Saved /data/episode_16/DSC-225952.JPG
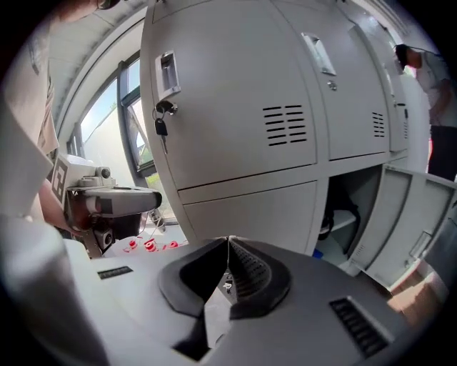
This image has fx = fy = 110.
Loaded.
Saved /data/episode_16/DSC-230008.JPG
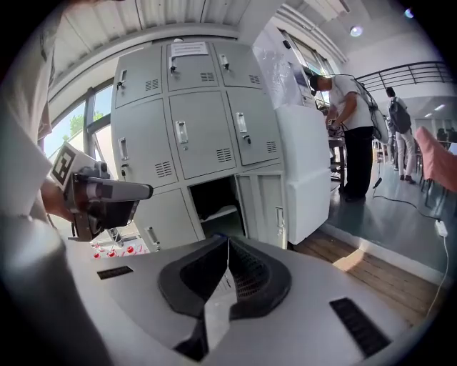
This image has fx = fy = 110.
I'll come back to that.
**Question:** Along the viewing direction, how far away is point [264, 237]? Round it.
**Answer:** The distance between the lens and point [264, 237] is 51 cm.

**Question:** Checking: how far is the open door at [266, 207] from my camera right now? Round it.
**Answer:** Seen from the camera, the open door at [266, 207] lies at a depth of 46 cm.

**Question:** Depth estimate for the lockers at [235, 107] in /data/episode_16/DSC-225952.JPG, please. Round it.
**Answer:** Measured from the camera, the lockers at [235, 107] in /data/episode_16/DSC-225952.JPG is 14 cm away.

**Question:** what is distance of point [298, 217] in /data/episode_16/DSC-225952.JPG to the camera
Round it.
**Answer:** In camera coordinates, point [298, 217] in /data/episode_16/DSC-225952.JPG has a depth of 19 cm.

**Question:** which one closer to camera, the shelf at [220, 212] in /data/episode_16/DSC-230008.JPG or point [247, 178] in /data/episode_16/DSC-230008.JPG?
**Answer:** Between the shelf at [220, 212] in /data/episode_16/DSC-230008.JPG and point [247, 178] in /data/episode_16/DSC-230008.JPG, the one that comes first in depth is point [247, 178] in /data/episode_16/DSC-230008.JPG.

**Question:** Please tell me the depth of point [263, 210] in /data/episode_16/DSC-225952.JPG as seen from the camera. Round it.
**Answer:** The range from the camera to point [263, 210] in /data/episode_16/DSC-225952.JPG is 19 cm.

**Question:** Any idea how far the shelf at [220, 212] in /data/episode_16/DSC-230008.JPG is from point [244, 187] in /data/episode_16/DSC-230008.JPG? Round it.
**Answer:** Measured point to point, the shelf at [220, 212] in /data/episode_16/DSC-230008.JPG and point [244, 187] in /data/episode_16/DSC-230008.JPG are 21 cm apart.

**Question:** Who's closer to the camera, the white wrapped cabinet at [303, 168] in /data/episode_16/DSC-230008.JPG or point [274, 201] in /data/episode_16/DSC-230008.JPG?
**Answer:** Of the two, the white wrapped cabinet at [303, 168] in /data/episode_16/DSC-230008.JPG and point [274, 201] in /data/episode_16/DSC-230008.JPG, the one nearest the camera is point [274, 201] in /data/episode_16/DSC-230008.JPG.

